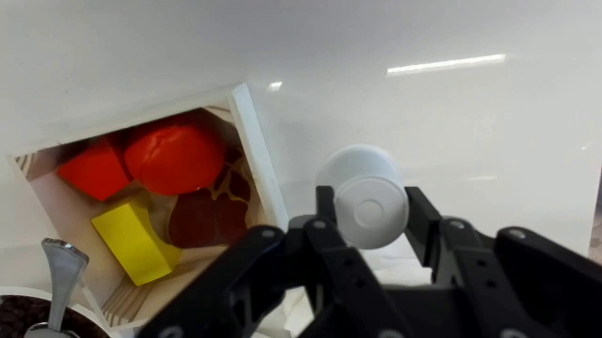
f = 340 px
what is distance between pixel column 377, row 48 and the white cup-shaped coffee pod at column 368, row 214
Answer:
13.8 cm.
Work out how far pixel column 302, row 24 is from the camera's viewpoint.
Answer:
23.3 cm.
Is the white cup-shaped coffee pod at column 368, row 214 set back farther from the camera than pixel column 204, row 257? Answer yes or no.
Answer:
No.
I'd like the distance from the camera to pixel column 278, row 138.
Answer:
25.6 cm.
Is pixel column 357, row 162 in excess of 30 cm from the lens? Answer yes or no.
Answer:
No.
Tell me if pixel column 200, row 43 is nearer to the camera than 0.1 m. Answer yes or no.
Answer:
No.
